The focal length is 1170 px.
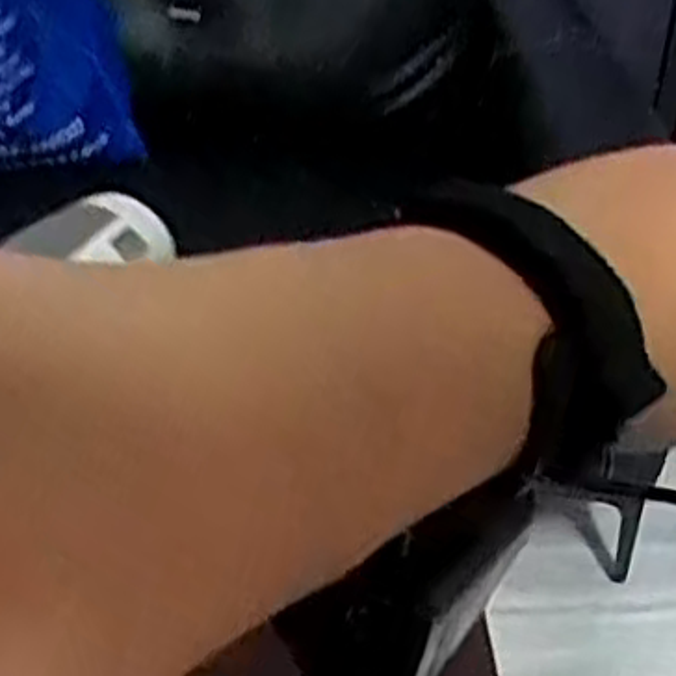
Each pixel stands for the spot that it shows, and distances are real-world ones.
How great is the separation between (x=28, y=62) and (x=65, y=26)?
0.066 meters

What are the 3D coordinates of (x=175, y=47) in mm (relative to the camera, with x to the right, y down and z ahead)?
(-221, -400, 1708)

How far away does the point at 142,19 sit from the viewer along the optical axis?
168.4cm

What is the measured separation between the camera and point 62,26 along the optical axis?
4.824 feet

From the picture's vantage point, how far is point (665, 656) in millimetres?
1376

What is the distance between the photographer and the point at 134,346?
153mm

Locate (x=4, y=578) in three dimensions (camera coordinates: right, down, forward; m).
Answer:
(-0.038, 0.028, 0.138)

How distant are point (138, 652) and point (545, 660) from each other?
1.312m

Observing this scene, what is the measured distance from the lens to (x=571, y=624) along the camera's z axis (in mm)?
1405

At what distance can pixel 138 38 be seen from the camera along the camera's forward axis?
1723 mm

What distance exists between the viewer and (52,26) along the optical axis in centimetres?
146.1

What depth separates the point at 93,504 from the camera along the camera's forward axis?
143mm

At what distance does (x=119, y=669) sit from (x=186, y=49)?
5.317 feet

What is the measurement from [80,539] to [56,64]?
4.584 feet

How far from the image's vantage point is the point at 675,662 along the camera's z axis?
137.1 centimetres

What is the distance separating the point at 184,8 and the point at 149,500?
1535 mm

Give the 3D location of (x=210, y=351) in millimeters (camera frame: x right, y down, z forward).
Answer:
(-16, 2, 155)

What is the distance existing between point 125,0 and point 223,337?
5.305ft
